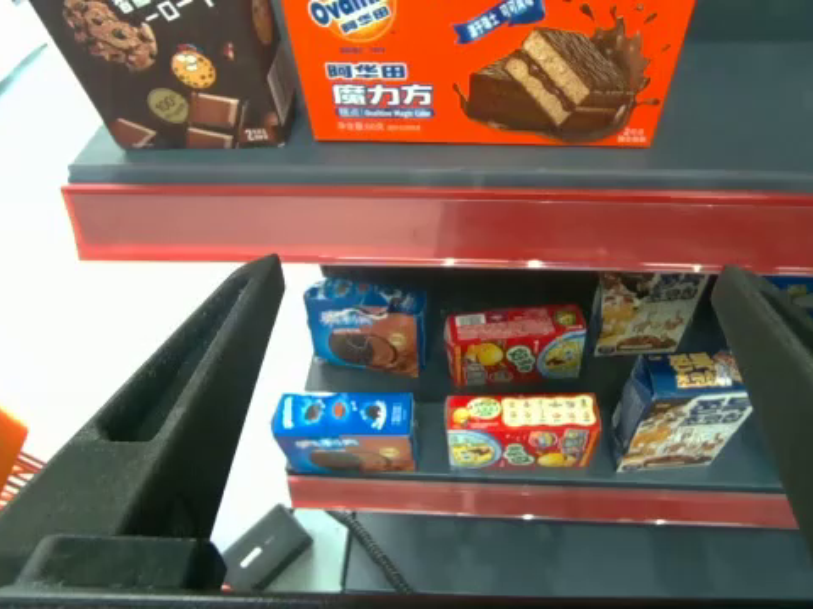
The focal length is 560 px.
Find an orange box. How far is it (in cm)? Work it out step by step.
Pixel: (542, 73)
Endpoints: (300, 73), (671, 73)
Size in the image = 671 - 300 = 371 px
True size: about 16.9 cm
Distance from the camera = focal length * true size / size in the image = 560 * 16.9 / 371 = 25.5 cm
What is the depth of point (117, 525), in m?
0.068
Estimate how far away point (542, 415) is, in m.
0.550
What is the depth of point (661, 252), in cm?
27.8
